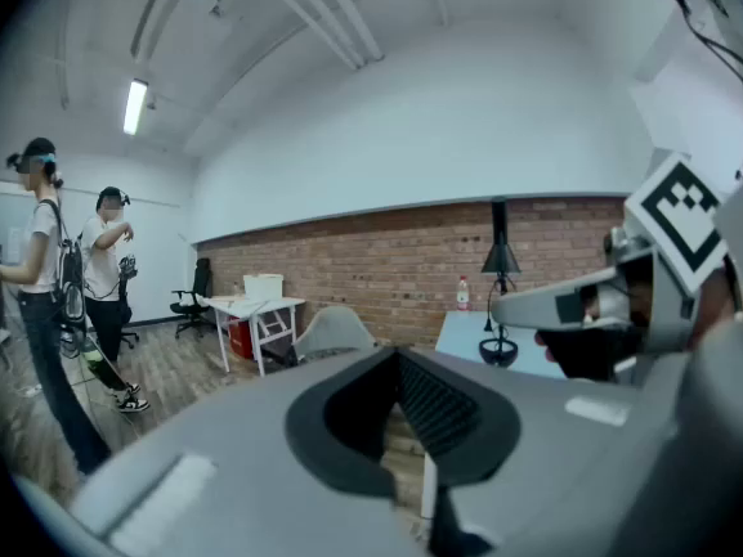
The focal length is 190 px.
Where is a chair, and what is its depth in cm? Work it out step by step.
Pixel: (331, 329)
Endpoints: (299, 338), (364, 325)
Size in the image = √((364 − 299)² + (338 − 325)²) = 66 px
Real size ≈ 40.9 cm
Distance from the camera = focal length × real size / size in the image = 190 × 40.9 / 66 = 117.7 cm
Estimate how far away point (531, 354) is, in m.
0.553
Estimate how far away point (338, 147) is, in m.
1.341
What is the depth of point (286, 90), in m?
1.642
